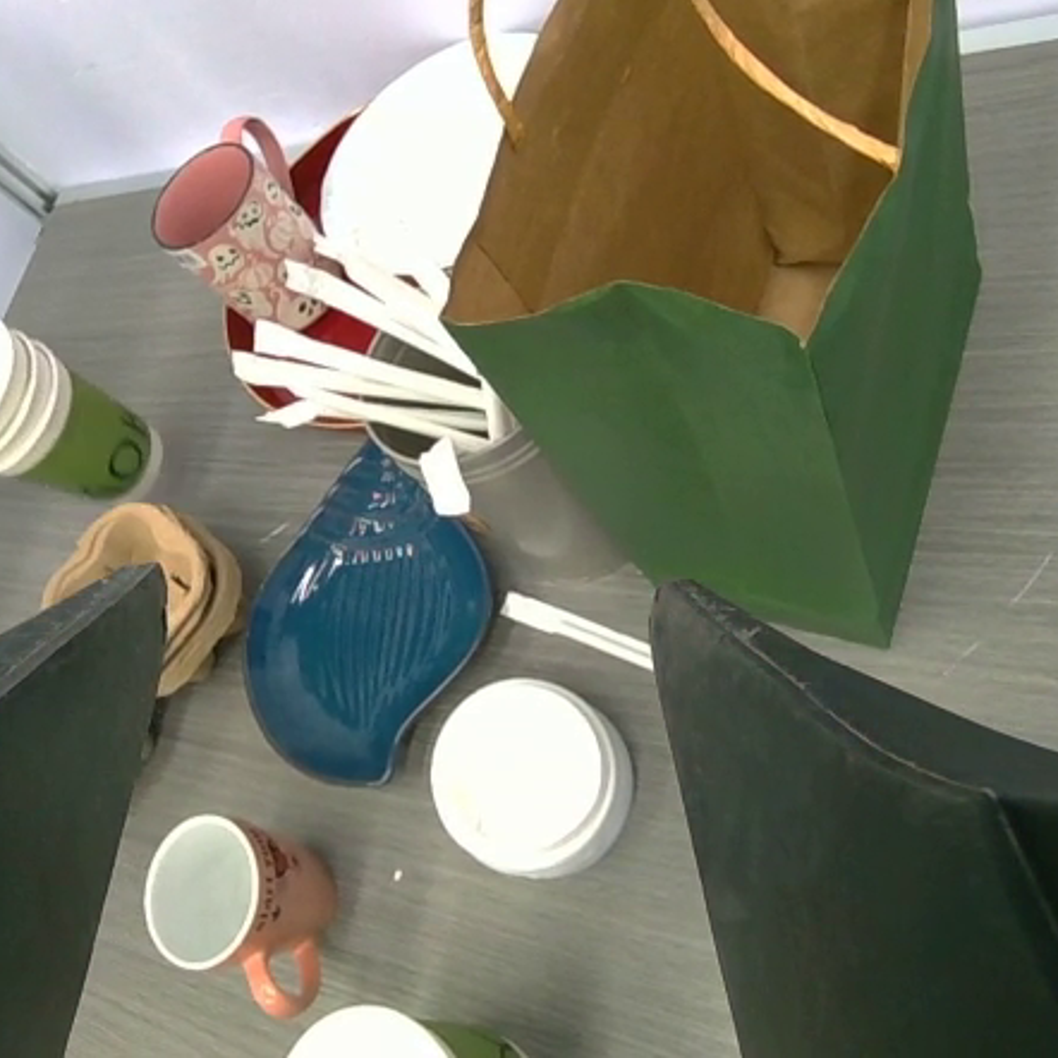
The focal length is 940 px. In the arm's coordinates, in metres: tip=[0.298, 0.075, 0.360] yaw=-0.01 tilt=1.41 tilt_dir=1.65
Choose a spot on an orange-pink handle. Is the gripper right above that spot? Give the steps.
Orange-pink handle: pixel (278, 1004)
Where the gripper would land: (777, 863)
Error right in the picture: about -0.219 m
Error up in the picture: about -0.057 m
Picture right, in the arm's axes = (cos(yaw), sin(yaw)) = (cos(-0.01), sin(-0.01)) = (1.000, -0.010)
Picture up, in the arm's axes = (-sin(yaw), cos(yaw)) = (0.010, 1.000)
Move = error right * picture right + error up * picture up = -0.219 * (1.000, -0.010) + (-0.057) * (0.010, 1.000) = (-0.220, -0.055) m
New position = tip + move = (0.298, 0.075) + (-0.220, -0.055) = (0.078, 0.020) m
Length of the move = sqrt((-0.220)^2 + (-0.055)^2) = 0.227 m
Lined up (within 0.02 m)? 0.227 >= 0.02, so no
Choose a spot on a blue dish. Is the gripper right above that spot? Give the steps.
Blue dish: pixel (374, 609)
Where the gripper would land: (777, 863)
Error right in the picture: about -0.199 m
Error up in the picture: about 0.148 m
Picture right, in the arm's axes = (cos(yaw), sin(yaw)) = (cos(-0.01), sin(-0.01)) = (1.000, -0.010)
Picture up, in the arm's axes = (-sin(yaw), cos(yaw)) = (0.010, 1.000)
Move = error right * picture right + error up * picture up = -0.199 * (1.000, -0.010) + 0.148 * (0.010, 1.000) = (-0.198, 0.150) m
New position = tip + move = (0.298, 0.075) + (-0.198, 0.150) = (0.100, 0.225) m
Length of the move = sqrt((-0.198)^2 + 0.150^2) = 0.248 m
Lined up (within 0.02 m)? 0.248 >= 0.02, so no
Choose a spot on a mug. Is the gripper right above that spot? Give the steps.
Mug: pixel (235, 896)
Where the gripper would land: (777, 863)
Error right in the picture: about -0.240 m
Error up in the picture: about -0.011 m
Picture right, in the arm's axes = (cos(yaw), sin(yaw)) = (cos(-0.01), sin(-0.01)) = (1.000, -0.010)
Picture up, in the arm's axes = (-sin(yaw), cos(yaw)) = (0.010, 1.000)
Move = error right * picture right + error up * picture up = -0.240 * (1.000, -0.010) + (-0.011) * (0.010, 1.000) = (-0.240, -0.009) m
New position = tip + move = (0.298, 0.075) + (-0.240, -0.009) = (0.058, 0.066) m
Length of the move = sqrt((-0.240)^2 + (-0.009)^2) = 0.240 m
Lined up (within 0.02 m)? 0.240 >= 0.02, so no
